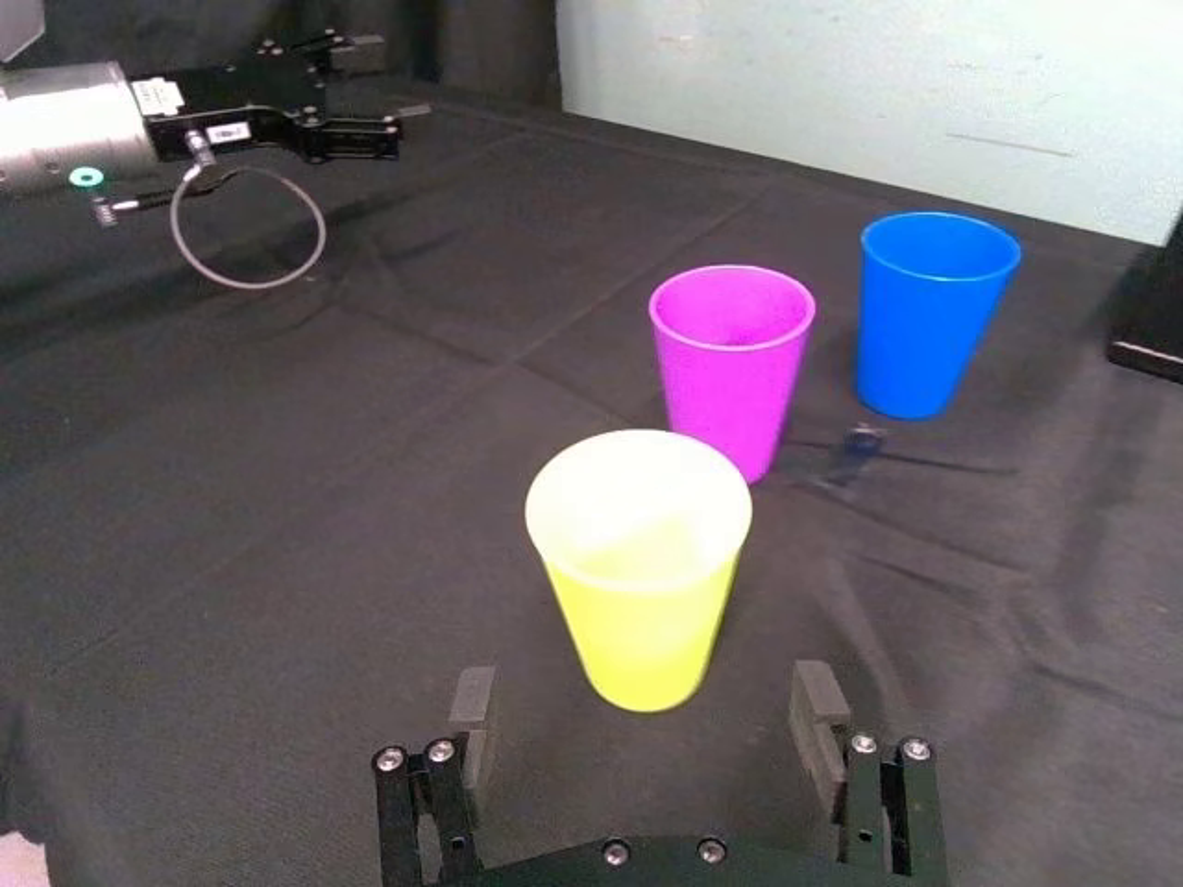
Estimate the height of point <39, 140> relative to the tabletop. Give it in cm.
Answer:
12.6 cm
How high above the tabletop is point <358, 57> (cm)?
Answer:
12.2 cm
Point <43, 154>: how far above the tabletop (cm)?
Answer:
12.0 cm
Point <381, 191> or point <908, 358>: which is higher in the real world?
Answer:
point <908, 358>
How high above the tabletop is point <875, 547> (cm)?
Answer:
0.0 cm
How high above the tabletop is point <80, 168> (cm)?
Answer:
11.0 cm
